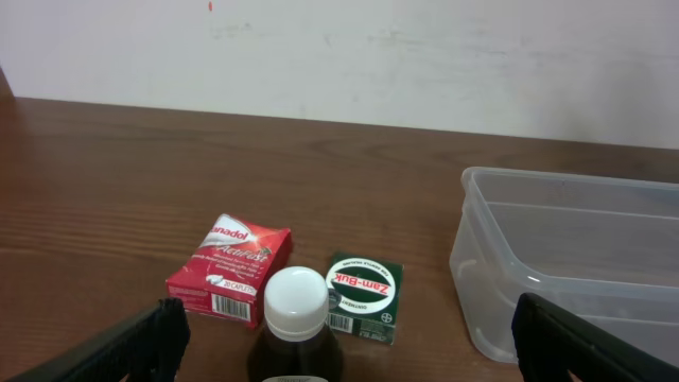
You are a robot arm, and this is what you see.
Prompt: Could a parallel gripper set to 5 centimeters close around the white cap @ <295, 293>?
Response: yes

